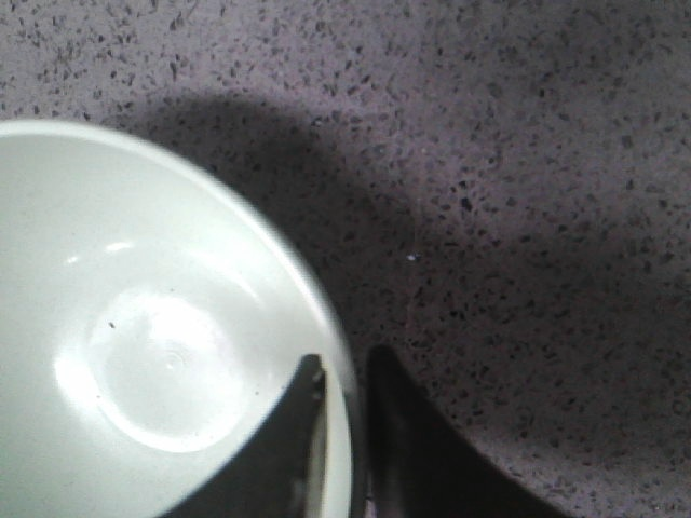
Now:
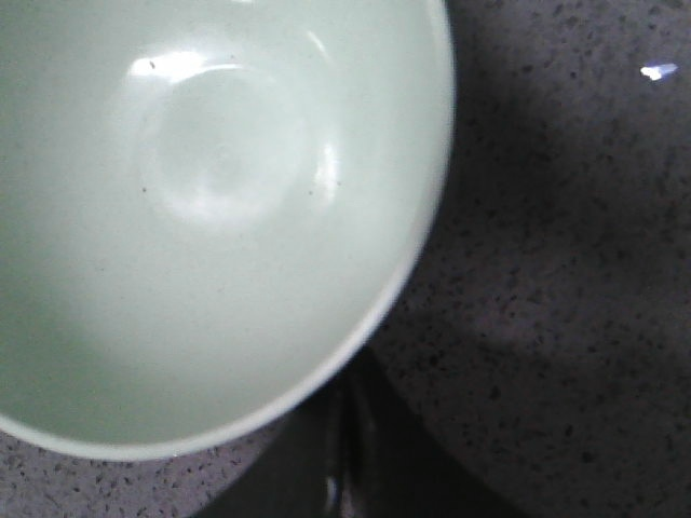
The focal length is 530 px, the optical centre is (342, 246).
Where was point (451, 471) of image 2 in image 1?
on the gripper
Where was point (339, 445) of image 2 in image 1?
on the gripper
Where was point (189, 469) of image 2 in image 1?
out of view
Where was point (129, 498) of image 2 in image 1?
out of view
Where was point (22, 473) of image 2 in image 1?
out of view
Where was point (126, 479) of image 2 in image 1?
out of view
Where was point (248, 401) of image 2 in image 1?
out of view
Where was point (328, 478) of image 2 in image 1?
on the gripper
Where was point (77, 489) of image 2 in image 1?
out of view
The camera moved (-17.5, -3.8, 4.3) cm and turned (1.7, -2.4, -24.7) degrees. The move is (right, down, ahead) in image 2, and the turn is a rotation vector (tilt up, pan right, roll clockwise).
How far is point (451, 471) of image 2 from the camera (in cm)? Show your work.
Match in image 1: it moves with the camera, so can't triangulate
Depth ≈ 7.0 cm
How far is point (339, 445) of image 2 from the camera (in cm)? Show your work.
Match in image 1: it moves with the camera, so can't triangulate
Depth ≈ 7.9 cm
